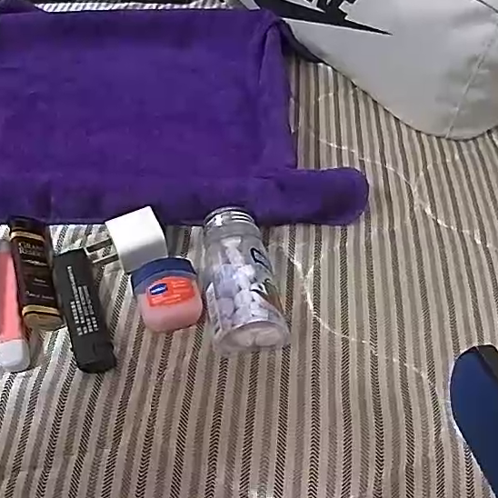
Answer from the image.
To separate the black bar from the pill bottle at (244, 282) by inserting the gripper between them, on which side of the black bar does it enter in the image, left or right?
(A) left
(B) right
B
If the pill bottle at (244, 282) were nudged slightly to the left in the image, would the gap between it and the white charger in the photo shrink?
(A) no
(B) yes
B
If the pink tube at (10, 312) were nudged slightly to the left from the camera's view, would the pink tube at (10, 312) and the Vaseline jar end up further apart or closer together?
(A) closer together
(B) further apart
B
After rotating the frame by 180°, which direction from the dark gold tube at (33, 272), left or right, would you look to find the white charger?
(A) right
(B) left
B
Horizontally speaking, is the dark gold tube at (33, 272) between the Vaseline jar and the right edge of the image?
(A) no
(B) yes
A
